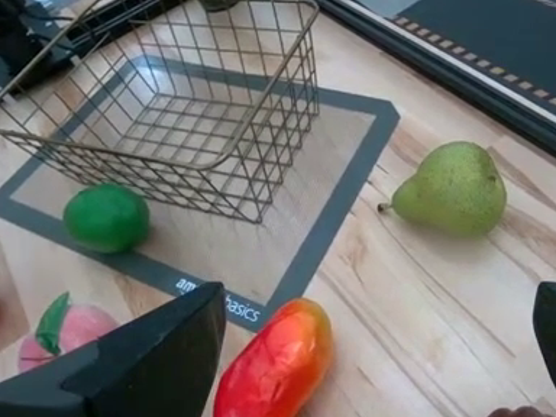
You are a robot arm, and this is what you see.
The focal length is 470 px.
Between the surface at (335,388) and the surface at (336,128), the one closer to the camera is the surface at (335,388).
Relative to the camera, the surface at (526,356) sits at a depth of 33 cm.
In this image, the depth of the surface at (243,47) is roughly 66 cm.
The camera is separated from the surface at (167,141) by 58 cm.
The 3D distance between the surface at (243,47) and the surface at (526,356) comes to 52 cm.
